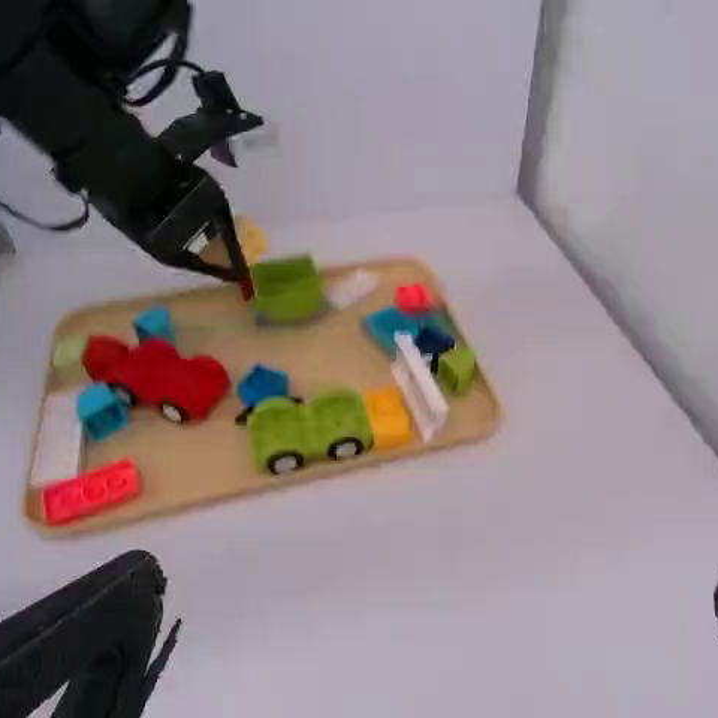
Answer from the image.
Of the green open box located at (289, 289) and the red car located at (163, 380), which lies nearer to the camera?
Of the green open box located at (289, 289) and the red car located at (163, 380), the lower depth value goes to the red car.

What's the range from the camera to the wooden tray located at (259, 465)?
Looking through the camera, the wooden tray located at (259, 465) is about 45.5 cm away.

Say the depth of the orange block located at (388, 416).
The depth of the orange block located at (388, 416) is 49.4 cm.

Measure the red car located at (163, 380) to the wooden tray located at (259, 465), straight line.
The distance from the red car located at (163, 380) to the wooden tray located at (259, 465) is 12.0 cm.

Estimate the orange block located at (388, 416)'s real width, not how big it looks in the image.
From the image, the width of the orange block located at (388, 416) is estimated at 3.5 cm.

